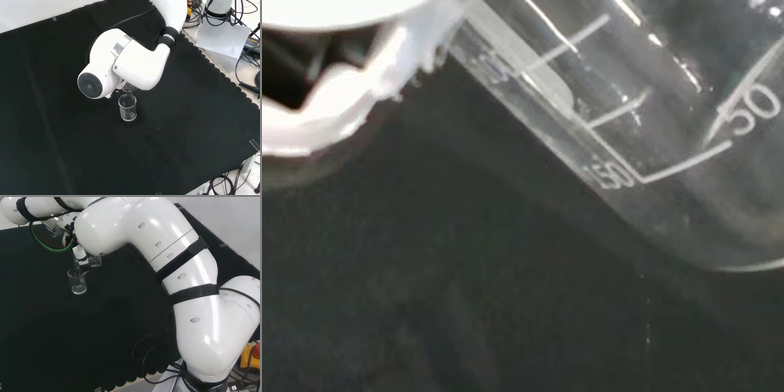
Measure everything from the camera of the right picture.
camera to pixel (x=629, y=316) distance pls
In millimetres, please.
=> 308 millimetres
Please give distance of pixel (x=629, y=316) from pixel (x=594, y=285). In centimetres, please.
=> 1.5 centimetres
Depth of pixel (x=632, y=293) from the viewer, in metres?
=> 0.308 metres
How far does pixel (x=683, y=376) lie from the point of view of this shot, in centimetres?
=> 31.6 centimetres
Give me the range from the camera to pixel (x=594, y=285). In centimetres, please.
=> 30.3 centimetres
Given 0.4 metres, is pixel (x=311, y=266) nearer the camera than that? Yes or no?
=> yes
